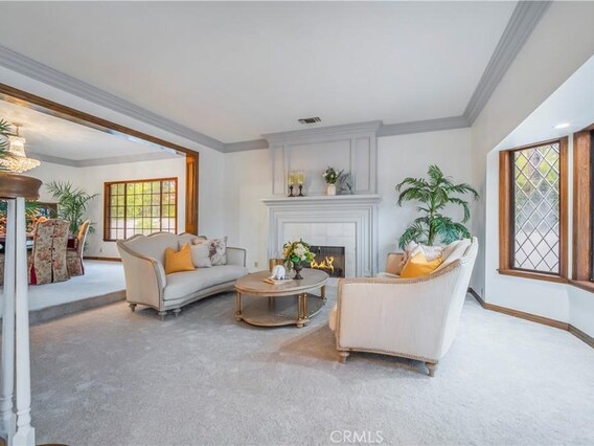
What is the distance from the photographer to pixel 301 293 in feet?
9.89

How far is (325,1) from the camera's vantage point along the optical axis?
7.05 ft

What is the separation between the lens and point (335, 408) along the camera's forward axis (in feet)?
5.62

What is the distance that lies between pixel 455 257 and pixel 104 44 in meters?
3.45

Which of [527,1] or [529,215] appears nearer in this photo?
[527,1]

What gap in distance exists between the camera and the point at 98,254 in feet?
24.5

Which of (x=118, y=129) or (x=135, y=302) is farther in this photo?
(x=118, y=129)

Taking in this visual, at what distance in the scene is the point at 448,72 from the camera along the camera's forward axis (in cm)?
313

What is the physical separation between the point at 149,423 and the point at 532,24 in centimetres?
370

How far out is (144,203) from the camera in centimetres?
729

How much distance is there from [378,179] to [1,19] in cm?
453

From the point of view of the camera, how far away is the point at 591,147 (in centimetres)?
278

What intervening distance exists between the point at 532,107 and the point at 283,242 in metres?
3.84

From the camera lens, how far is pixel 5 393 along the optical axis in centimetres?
101

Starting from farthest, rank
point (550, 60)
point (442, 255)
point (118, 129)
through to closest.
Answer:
1. point (118, 129)
2. point (442, 255)
3. point (550, 60)

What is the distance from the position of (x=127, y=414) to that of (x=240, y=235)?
14.2ft

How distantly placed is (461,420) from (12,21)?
418 cm

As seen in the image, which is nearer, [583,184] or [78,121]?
[583,184]

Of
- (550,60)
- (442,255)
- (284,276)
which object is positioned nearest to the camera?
(550,60)

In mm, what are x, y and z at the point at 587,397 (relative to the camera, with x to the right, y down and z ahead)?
(1774, 1064, 1808)

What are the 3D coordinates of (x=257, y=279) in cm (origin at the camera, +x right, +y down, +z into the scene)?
(-43, 62, 329)

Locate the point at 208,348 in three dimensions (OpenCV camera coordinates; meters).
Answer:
(-0.74, 1.05, 2.51)

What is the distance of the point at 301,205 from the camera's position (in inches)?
201
